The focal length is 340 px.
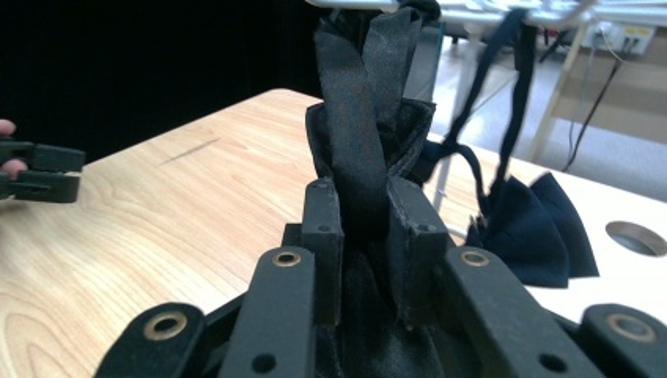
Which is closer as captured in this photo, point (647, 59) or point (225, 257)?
point (225, 257)

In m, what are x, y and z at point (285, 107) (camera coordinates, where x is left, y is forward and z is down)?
(0.076, 0.559, -0.134)

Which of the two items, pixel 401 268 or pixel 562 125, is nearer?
pixel 401 268

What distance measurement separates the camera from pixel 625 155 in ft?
5.503

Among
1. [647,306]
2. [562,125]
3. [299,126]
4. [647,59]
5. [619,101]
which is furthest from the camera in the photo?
[562,125]

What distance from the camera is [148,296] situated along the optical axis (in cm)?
26.8

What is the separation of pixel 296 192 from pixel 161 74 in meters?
0.924

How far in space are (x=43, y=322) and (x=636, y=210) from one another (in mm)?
544

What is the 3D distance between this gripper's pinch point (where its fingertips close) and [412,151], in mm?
37

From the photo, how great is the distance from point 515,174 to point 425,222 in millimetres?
378

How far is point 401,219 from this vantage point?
86 mm

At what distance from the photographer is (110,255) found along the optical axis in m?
0.301

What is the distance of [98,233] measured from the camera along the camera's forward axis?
322 mm

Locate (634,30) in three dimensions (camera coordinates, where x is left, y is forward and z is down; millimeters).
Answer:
(-921, 1034, -483)

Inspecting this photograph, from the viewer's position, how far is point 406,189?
0.099 meters

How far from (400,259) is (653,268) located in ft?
1.099

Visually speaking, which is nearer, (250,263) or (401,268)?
(401,268)

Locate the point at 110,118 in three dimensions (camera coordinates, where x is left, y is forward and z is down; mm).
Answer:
(641, 983, -205)

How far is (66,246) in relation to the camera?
310mm

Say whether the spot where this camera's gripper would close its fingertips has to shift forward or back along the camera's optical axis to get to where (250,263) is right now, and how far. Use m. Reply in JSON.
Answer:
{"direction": "forward", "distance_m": 0.183}

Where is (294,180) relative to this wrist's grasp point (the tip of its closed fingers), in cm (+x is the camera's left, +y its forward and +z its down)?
(5.2, 28.1, -1.9)

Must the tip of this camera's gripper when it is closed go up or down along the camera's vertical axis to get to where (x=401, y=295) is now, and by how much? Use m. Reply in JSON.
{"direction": "down", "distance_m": 0.018}

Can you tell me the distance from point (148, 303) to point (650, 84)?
1.466 m

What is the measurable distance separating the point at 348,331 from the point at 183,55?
1226 mm

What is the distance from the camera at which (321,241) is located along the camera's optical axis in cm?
7.8

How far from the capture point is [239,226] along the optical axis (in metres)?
0.333

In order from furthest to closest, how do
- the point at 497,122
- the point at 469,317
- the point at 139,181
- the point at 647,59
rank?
the point at 497,122
the point at 647,59
the point at 139,181
the point at 469,317
